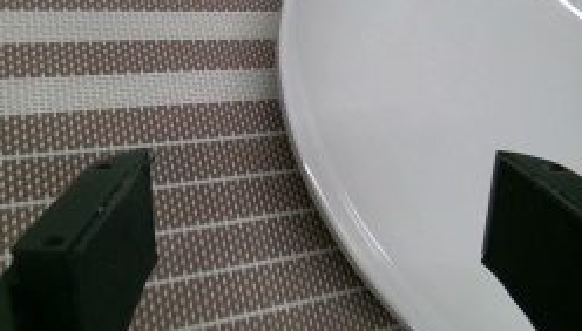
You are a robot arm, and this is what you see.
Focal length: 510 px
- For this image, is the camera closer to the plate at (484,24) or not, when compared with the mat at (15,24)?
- No
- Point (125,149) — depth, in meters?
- 0.139 m
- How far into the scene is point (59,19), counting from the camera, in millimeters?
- 146 mm
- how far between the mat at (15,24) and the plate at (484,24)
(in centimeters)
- 17.6 cm
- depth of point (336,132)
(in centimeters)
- 16.3 cm
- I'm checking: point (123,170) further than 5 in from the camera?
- No
